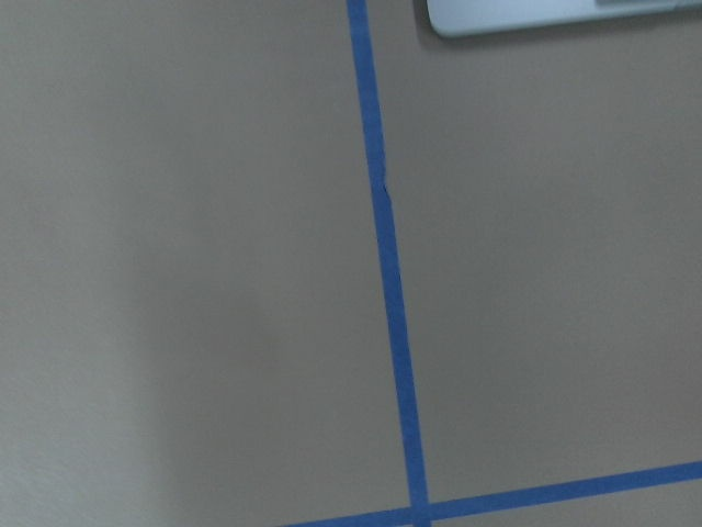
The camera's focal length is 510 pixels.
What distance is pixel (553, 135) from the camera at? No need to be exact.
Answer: Around 10 inches.
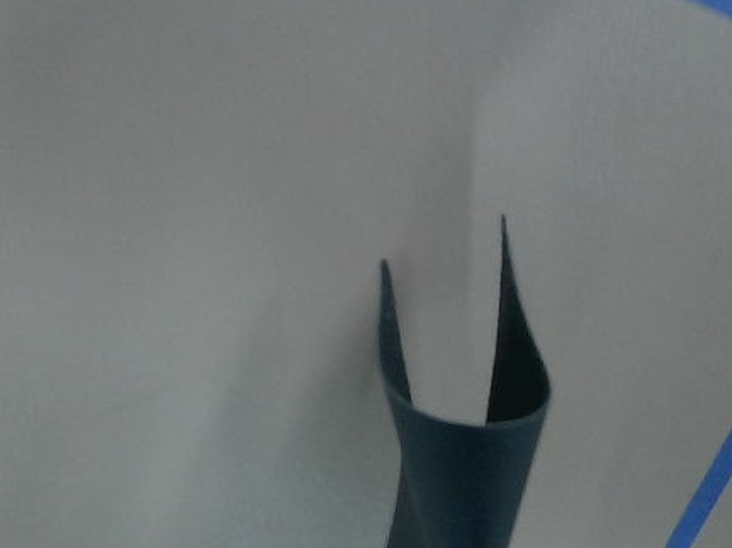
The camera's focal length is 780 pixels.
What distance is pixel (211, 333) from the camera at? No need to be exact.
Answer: Around 13 inches.
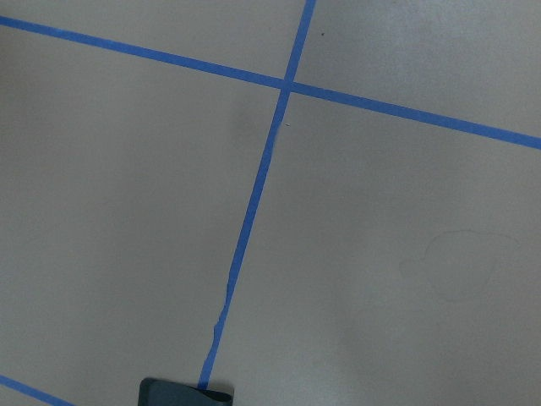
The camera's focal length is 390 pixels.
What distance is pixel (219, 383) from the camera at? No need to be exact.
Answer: Around 16 inches.
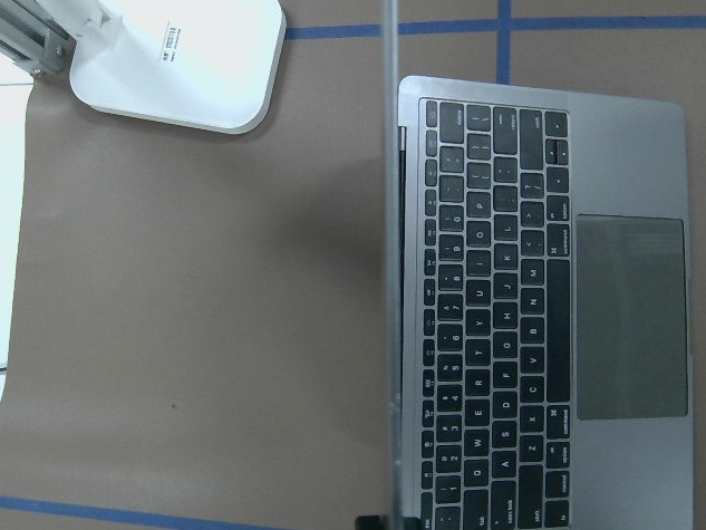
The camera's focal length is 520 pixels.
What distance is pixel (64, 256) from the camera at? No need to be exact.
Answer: Around 17 inches.
